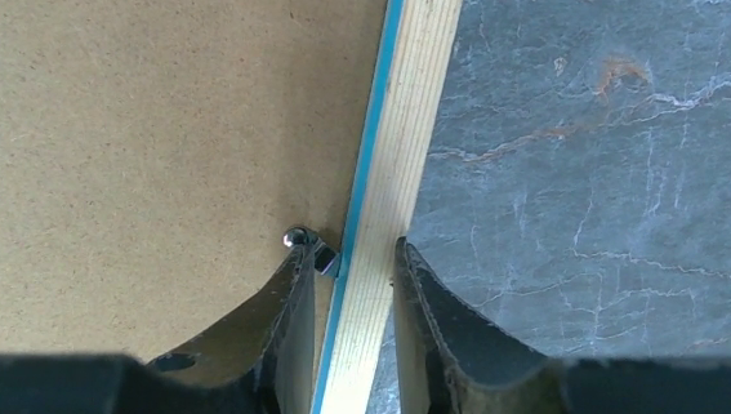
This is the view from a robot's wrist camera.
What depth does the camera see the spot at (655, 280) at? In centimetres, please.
20.9 centimeters

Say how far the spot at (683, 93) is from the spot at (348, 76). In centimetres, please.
11.2 centimeters

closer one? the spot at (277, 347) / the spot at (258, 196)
the spot at (277, 347)

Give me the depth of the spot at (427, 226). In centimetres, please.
17.3 centimeters

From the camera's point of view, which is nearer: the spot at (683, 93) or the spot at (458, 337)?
the spot at (458, 337)

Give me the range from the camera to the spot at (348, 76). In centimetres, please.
13.8 centimeters

